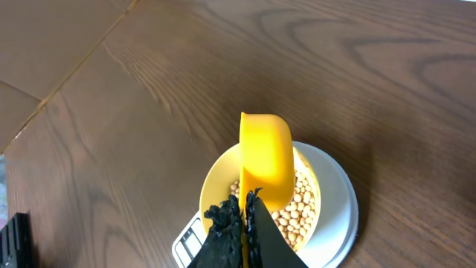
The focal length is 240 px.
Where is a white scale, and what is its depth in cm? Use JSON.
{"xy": [324, 251], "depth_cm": 21.8}
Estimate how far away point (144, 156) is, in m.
0.439
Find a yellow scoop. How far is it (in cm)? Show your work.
Location: (266, 172)
Edge pixels: (241, 162), (293, 162)
Size in pixels = 293 − 241 = 52 px
Real size ≈ 2.9 cm
Distance = focal length × real size ÷ size in pixels = 240 × 2.9 ÷ 52 = 13.4 cm
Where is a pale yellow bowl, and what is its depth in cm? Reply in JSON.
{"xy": [224, 173], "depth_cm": 26.5}
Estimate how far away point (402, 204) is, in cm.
23.7
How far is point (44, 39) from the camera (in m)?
0.681
